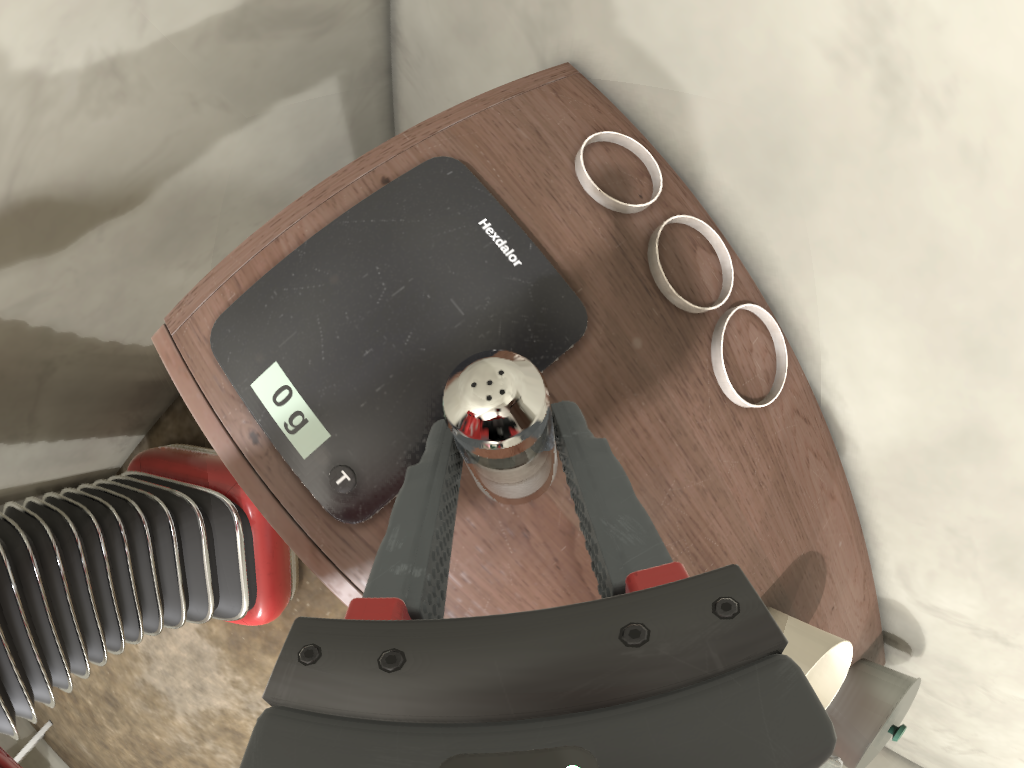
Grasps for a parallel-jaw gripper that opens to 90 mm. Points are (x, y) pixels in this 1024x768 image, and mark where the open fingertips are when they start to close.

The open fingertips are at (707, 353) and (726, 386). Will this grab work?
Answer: No

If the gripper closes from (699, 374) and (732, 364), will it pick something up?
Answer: Yes

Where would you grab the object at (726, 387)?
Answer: [[694, 371], [734, 354]]

